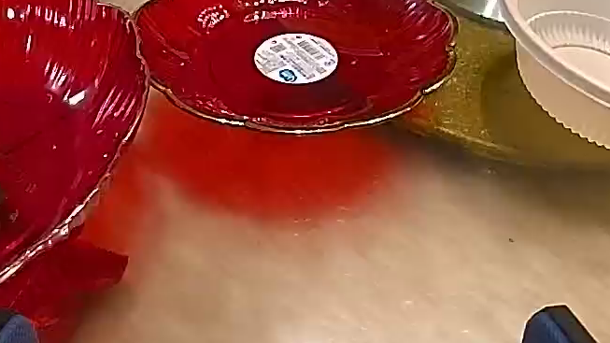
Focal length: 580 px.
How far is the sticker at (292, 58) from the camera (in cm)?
31.1
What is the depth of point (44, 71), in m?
0.266
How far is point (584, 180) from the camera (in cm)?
29.0
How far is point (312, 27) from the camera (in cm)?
32.5
